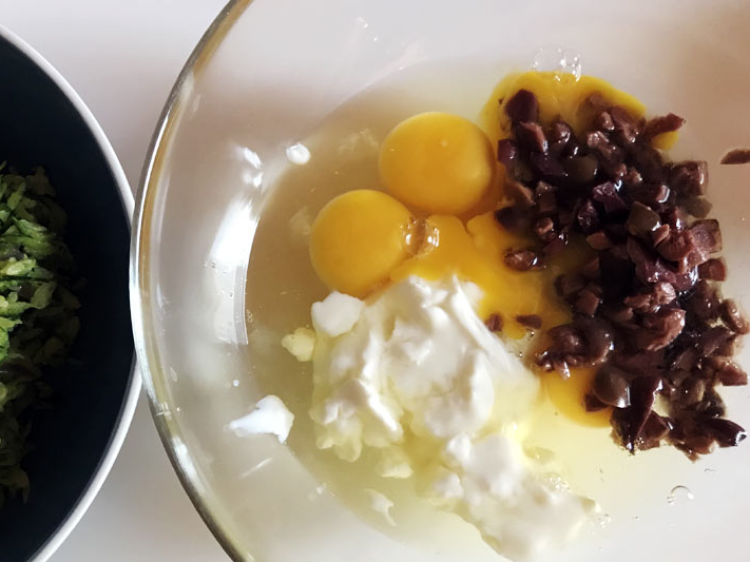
Roughly how long would you say the white yogurt is?
(a) 0.234 m
(b) 0.485 m
(c) 0.113 m
(c)

Does a 0.08 m opening suffice to grasp the white yogurt across its width?
(a) No
(b) Yes
(b)

